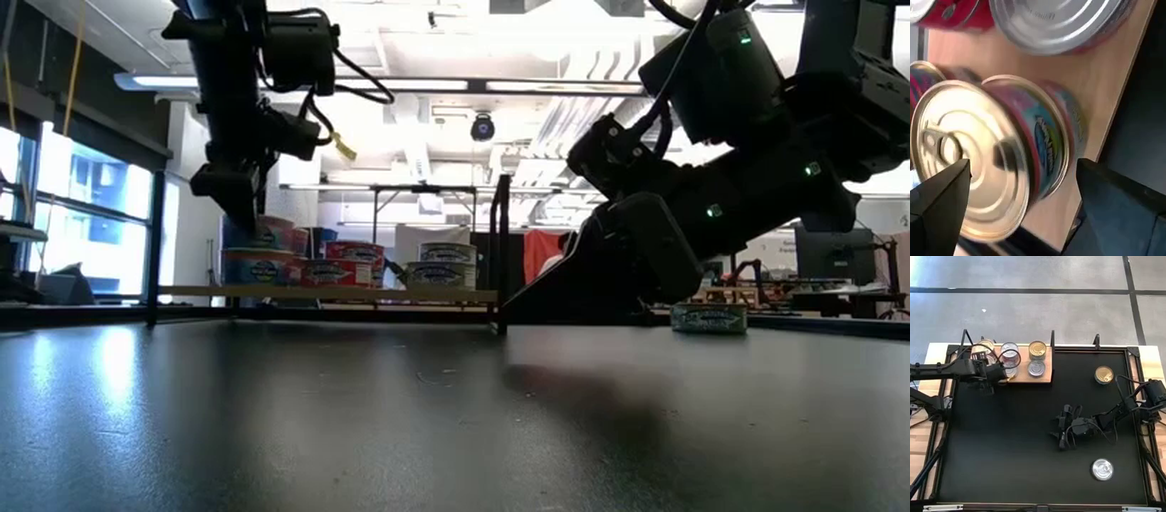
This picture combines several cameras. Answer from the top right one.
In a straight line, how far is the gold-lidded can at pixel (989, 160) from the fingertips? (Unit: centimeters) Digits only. 2.0
